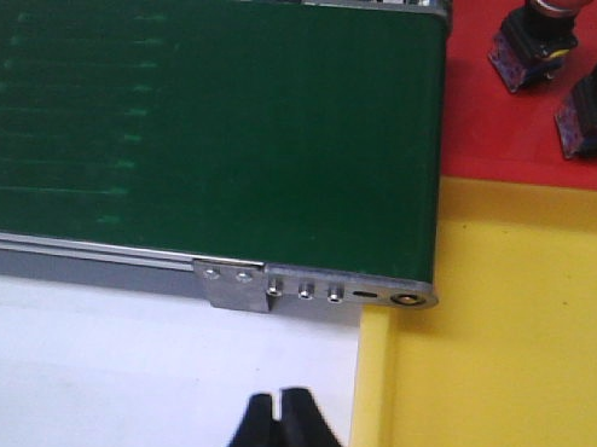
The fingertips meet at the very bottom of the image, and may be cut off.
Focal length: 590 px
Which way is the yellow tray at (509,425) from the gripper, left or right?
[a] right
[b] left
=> [a]
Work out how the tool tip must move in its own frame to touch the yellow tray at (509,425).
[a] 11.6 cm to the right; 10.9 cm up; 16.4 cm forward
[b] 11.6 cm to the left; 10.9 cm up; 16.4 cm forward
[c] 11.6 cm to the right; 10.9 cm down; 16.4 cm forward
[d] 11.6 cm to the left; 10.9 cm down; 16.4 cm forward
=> [c]
